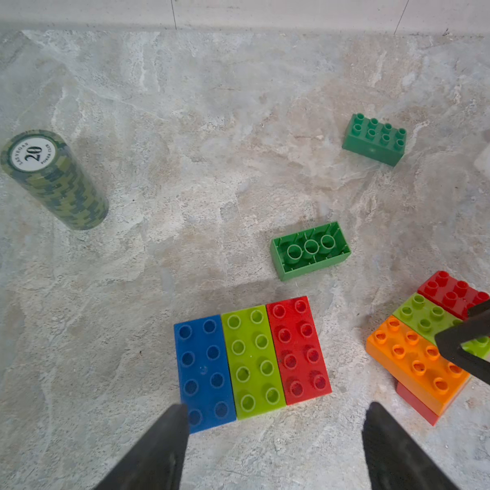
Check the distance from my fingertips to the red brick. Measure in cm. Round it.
16 centimeters
